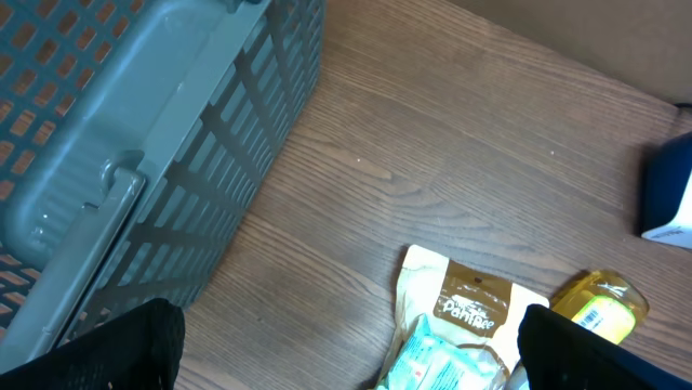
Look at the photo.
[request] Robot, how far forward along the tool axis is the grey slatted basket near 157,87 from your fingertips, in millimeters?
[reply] Estimated 363mm.
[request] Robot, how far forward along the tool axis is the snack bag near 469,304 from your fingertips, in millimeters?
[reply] Estimated 197mm.
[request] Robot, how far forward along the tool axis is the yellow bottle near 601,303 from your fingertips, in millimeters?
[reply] Estimated 200mm.
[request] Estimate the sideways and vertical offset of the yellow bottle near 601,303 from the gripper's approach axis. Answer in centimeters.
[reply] Go 26.0cm right and 18.3cm down.
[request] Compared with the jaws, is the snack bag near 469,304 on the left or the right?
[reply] From what I can see, right.
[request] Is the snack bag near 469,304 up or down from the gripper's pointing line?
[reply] Move down.
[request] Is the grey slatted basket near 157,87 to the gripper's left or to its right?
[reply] It's left for the grey slatted basket near 157,87.
